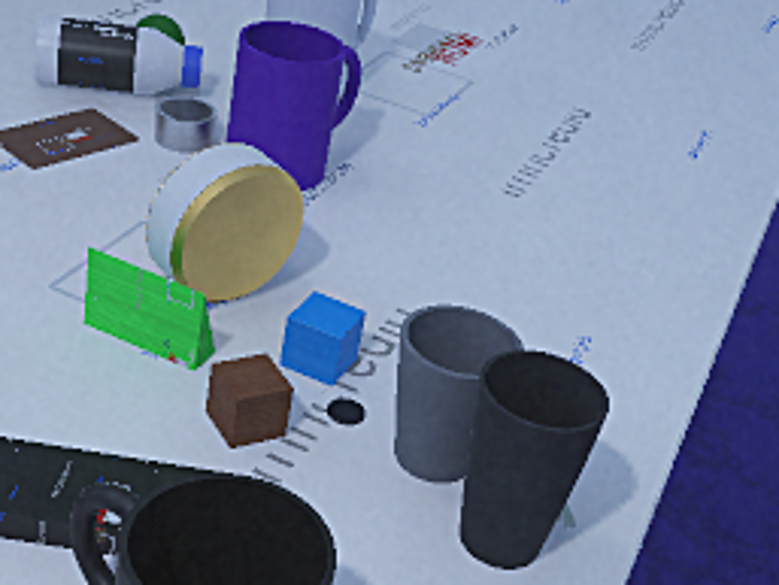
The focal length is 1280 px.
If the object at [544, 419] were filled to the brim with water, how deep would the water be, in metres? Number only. 0.085
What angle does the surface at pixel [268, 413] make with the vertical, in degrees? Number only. 0
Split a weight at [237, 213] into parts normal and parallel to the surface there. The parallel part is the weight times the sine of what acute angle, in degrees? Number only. 90
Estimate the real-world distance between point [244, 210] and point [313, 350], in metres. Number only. 0.085
